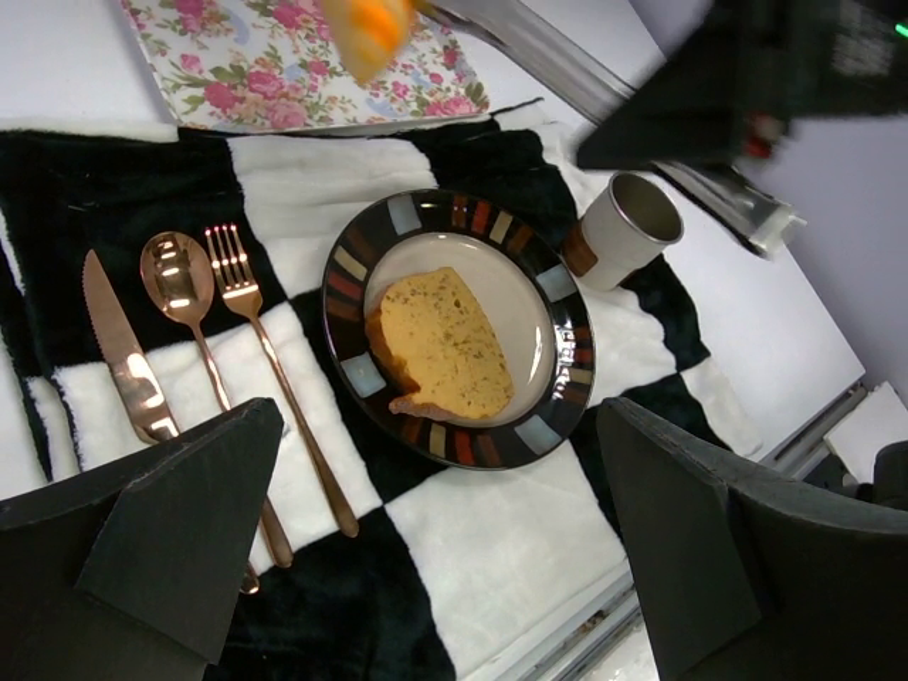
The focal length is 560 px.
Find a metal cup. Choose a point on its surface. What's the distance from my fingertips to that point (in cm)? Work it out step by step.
Where the fingertips would meet: pixel (436, 409), depth ~ 14.9 cm
Metal cup: pixel (598, 237), depth ~ 46.2 cm
Ahead = object depth - fingertip depth = 46.2 - 14.9 = 31.3 cm
Right of the fingertips ~ 12.2 cm
Down from the fingertips ~ -10.9 cm
Straight-line distance = sqrt(ahead**2 + right**2 + down**2) = sqrt(31.3**2 + 12.2**2 + (-10.9)**2) = 35.3 cm
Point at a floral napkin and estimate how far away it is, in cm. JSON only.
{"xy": [237, 64], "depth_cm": 43.5}
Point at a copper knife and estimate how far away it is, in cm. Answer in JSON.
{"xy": [139, 390], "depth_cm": 30.2}
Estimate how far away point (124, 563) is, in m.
0.080
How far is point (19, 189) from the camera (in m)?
0.308
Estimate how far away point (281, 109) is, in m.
0.438
